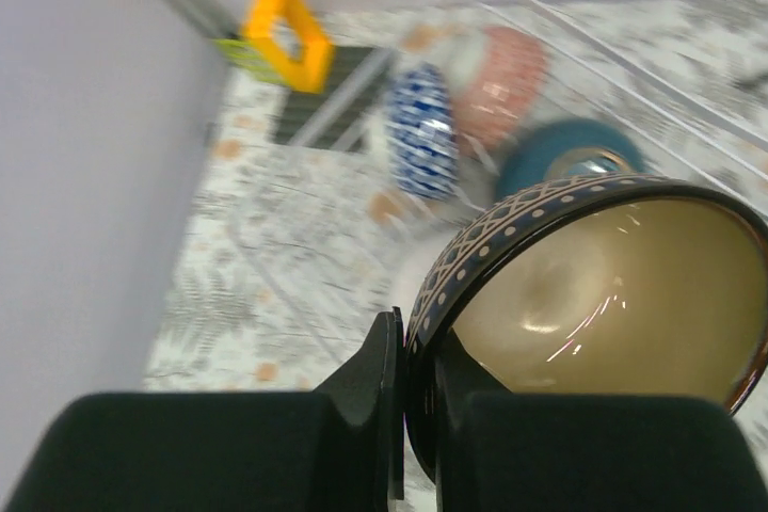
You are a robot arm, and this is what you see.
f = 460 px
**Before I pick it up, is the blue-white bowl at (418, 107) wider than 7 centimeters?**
Nope.

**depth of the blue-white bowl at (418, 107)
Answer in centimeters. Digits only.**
34.3

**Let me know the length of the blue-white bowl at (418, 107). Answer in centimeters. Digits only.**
10.1

